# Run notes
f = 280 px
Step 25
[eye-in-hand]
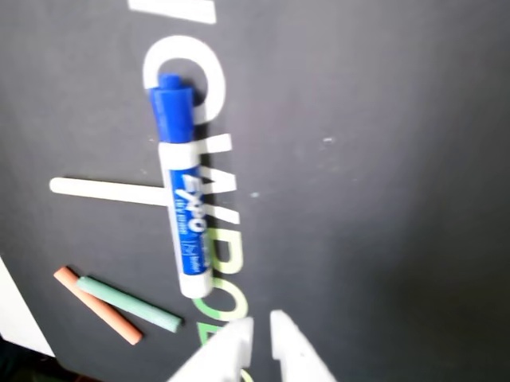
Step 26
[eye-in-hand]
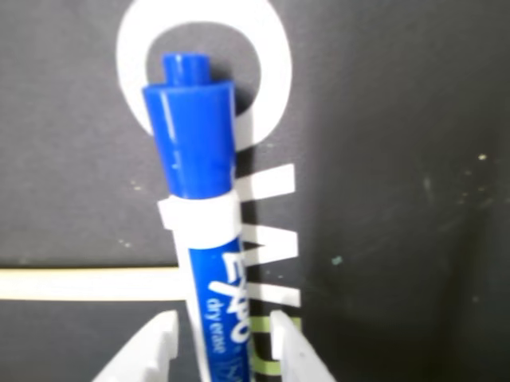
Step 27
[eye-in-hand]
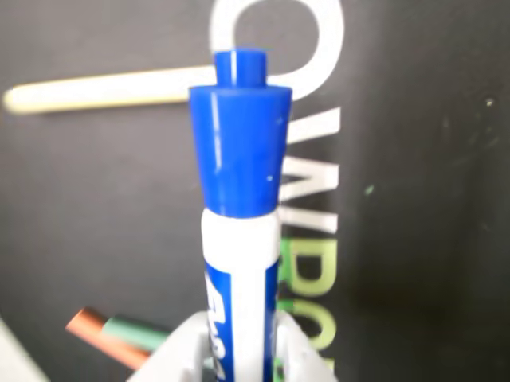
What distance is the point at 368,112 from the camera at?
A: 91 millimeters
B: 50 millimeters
A
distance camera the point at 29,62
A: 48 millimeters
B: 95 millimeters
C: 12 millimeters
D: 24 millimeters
B
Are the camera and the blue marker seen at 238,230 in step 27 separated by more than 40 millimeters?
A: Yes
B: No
A
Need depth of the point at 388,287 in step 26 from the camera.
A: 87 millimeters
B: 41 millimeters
A
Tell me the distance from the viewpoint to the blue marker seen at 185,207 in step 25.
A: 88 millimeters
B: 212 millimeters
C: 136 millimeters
C
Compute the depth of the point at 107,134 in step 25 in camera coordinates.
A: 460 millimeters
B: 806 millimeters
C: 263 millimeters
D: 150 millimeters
D
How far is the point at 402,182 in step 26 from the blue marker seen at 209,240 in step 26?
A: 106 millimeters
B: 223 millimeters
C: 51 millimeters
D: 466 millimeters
C
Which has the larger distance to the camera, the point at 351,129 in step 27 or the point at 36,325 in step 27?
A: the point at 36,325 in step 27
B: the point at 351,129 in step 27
A
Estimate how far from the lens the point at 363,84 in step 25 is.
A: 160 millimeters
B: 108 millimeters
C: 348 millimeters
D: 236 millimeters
B
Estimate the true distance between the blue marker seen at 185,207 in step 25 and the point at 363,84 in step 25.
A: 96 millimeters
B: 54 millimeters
A
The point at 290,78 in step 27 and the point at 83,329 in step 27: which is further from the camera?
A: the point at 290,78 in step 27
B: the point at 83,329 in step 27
B
